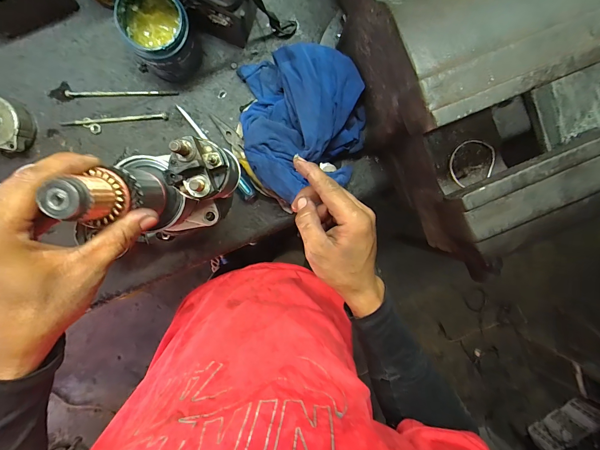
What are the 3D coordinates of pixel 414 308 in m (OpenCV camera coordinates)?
(0.581, 0.424, 1.505)

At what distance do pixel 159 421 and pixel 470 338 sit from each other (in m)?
1.710

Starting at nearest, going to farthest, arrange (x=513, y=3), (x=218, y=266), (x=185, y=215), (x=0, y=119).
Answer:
(x=513, y=3) → (x=185, y=215) → (x=0, y=119) → (x=218, y=266)

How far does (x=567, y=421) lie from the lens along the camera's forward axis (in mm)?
1420

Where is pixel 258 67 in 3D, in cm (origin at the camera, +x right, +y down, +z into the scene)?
(-7.0, -26.3, 49.4)

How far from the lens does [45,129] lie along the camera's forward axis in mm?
484

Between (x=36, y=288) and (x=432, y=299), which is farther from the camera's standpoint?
(x=432, y=299)

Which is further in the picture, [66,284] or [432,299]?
[432,299]

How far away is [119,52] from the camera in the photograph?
0.483m

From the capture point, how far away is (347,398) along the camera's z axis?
0.297 metres

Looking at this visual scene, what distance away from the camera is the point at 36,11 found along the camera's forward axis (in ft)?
1.531

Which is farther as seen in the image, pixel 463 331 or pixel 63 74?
pixel 463 331

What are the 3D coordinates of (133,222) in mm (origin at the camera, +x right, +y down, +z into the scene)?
(-133, -2, 236)

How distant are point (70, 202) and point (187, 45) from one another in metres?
0.341

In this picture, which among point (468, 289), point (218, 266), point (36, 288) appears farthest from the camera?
point (468, 289)

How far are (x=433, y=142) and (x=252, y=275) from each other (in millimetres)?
358

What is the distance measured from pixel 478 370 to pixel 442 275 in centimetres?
61.0

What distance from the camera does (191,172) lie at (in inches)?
10.09

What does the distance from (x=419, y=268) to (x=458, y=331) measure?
428 millimetres

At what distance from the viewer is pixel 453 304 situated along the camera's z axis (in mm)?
1501

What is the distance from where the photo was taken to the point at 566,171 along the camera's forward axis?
0.275 meters

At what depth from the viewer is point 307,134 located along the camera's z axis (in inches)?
16.40

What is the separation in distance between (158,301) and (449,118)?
1410 mm
